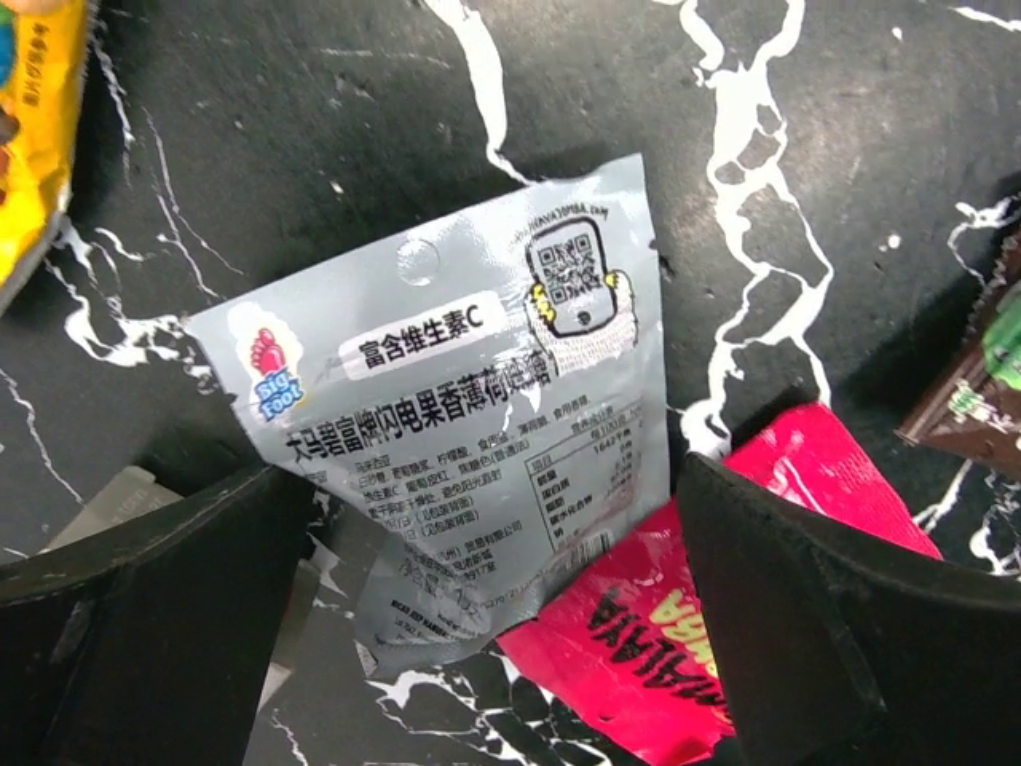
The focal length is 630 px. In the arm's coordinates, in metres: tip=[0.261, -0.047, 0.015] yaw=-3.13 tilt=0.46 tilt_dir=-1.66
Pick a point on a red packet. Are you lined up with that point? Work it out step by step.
Red packet: at (618, 647)
Where the gripper would land: (491, 466)
Offset right in the picture ≈ 0.031 m
Offset up in the picture ≈ -0.046 m
Picture right, in the arm's axes = (cos(yaw), sin(yaw)) = (cos(-3.13), sin(-3.13)) = (-1.000, -0.012)
Picture up, in the arm's axes = (-sin(yaw), cos(yaw)) = (0.012, -1.000)
Move = offset right * picture right + offset up * picture up = 0.031 * (-1.000, -0.012) + (-0.046) * (0.012, -1.000) = (-0.032, 0.046) m
Goal = tip + move = (0.261, -0.047) + (-0.032, 0.046) = (0.229, -0.001) m
Distance to move = sqrt((-0.032)^2 + 0.046^2) = 0.056 m
Lined up (within 0.02 m)? 0.056 >= 0.02, so no
